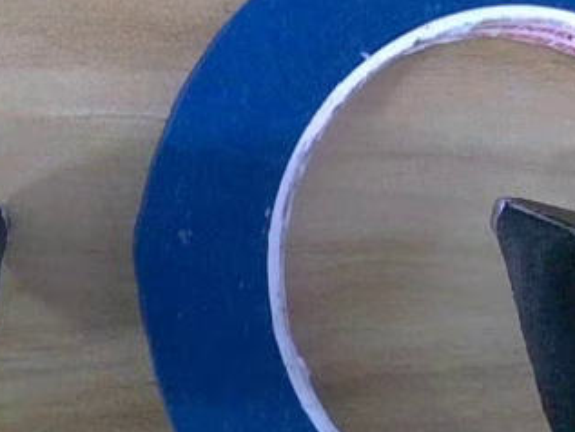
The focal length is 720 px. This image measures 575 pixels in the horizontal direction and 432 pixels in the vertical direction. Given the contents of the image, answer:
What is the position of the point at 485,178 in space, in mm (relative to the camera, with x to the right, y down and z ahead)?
(32, -6, 122)

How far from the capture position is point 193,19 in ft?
0.356

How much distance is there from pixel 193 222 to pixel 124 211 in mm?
12

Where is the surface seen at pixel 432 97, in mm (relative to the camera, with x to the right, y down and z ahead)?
(23, -19, 119)

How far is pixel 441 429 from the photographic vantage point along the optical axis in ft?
0.384

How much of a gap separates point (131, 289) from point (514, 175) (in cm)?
6.6

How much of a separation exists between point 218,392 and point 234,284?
0.015 metres

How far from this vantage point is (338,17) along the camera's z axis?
10.9 centimetres

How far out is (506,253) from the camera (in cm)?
10.1

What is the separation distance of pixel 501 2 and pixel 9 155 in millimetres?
80

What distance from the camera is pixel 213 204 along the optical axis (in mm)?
102

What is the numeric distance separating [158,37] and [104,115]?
0.049 ft

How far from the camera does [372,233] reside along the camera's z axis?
11.6 cm

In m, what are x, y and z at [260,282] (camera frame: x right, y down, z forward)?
(-0.004, 0.009, 0.103)

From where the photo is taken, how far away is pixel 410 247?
11.8cm

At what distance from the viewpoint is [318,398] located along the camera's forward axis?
0.369 ft

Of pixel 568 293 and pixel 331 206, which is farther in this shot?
pixel 331 206

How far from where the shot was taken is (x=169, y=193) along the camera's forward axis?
0.101 metres

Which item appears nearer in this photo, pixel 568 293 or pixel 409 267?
pixel 568 293

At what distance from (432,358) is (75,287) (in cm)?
5.7
